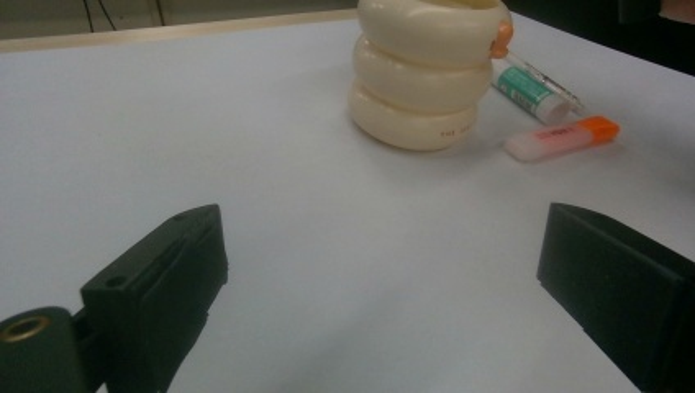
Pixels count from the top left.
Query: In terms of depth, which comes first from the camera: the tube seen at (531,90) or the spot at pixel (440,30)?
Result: the spot at pixel (440,30)
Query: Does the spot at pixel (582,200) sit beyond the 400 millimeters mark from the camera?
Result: no
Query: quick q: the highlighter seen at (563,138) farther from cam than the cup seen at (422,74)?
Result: yes
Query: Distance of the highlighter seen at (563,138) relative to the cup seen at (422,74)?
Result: 141 millimeters
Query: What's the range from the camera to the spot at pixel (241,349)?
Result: 149 millimeters
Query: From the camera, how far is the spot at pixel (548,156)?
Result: 283 millimeters
